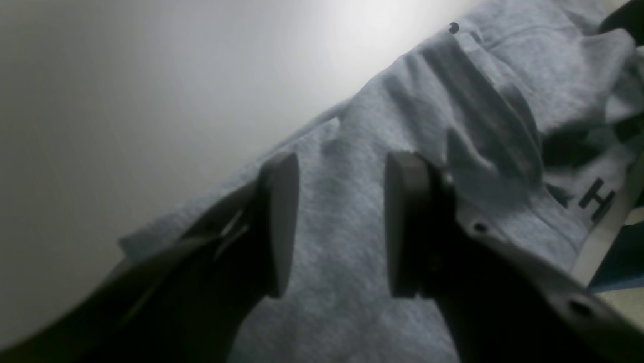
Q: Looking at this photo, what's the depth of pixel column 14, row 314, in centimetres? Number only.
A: 16.0
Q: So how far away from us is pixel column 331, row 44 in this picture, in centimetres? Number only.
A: 24.2
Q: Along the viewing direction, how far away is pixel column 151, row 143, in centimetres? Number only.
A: 19.6
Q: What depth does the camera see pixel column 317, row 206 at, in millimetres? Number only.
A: 194
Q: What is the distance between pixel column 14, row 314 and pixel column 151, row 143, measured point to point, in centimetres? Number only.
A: 9.8
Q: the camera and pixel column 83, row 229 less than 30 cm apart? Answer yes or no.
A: yes
